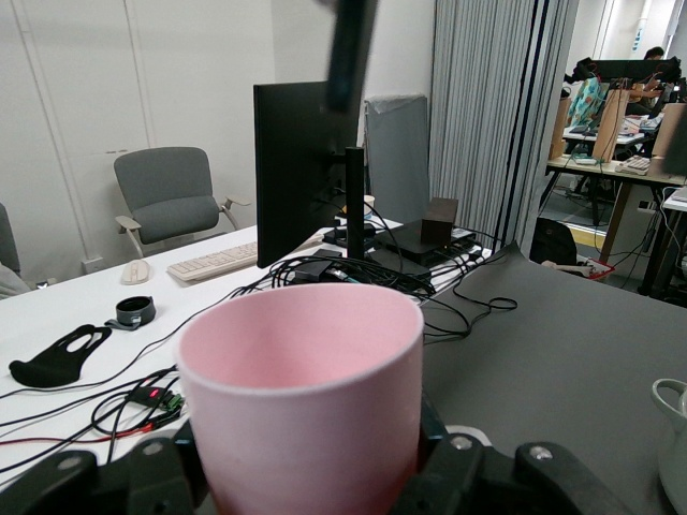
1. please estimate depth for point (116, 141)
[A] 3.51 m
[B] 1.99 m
B
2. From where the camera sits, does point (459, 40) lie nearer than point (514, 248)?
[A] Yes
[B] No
B
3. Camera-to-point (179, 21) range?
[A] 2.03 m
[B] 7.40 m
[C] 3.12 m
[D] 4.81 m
A
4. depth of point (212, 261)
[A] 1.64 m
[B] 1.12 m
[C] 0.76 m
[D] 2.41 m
B
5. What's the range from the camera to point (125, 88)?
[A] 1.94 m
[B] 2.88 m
A
